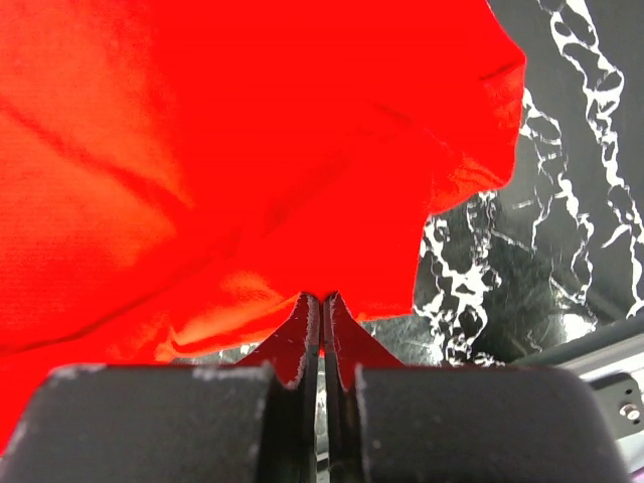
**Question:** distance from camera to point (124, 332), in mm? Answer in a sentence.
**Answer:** The depth is 307 mm.

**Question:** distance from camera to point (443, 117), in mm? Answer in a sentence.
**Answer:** The depth is 256 mm.

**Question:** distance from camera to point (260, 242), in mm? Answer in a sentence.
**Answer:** The depth is 286 mm.

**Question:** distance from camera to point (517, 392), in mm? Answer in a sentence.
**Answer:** The depth is 33 mm.

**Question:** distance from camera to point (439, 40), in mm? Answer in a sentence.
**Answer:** The depth is 241 mm.

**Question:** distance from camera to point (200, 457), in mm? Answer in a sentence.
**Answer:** The depth is 33 mm.

